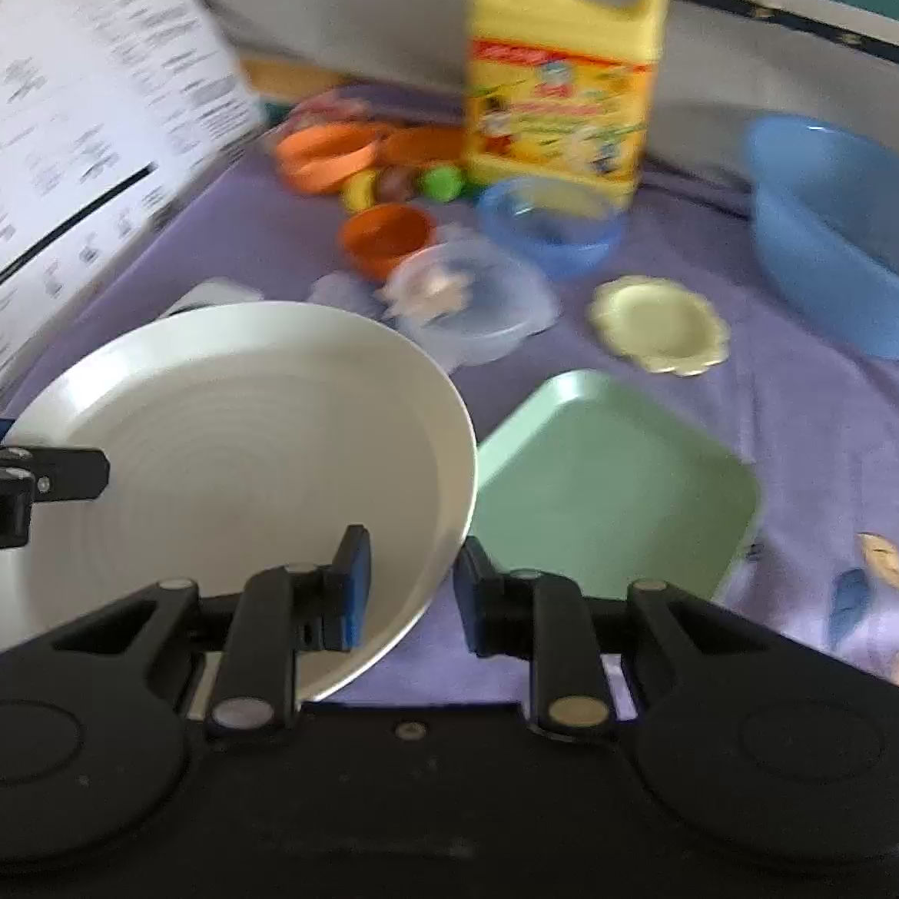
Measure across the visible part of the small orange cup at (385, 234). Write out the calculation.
Actual size ≈ 6.7 cm
Opposite edges: (351, 262), (418, 208)
Size in pixels = √((418 − 351)² + (262 − 208)²) = 86 px
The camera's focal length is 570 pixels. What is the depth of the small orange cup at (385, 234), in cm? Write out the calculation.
Distance from the camera = focal length × actual size ÷ size in pixels = 570 × 6.7 ÷ 86 = 44.4 cm
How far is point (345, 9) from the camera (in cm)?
52.1
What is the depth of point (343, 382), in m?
0.19
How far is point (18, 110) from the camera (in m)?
0.39
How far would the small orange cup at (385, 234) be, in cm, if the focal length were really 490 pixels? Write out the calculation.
Distance from the camera = focal length × actual size ÷ size in pixels = 490 × 6.7 ÷ 86 = 38.2 cm
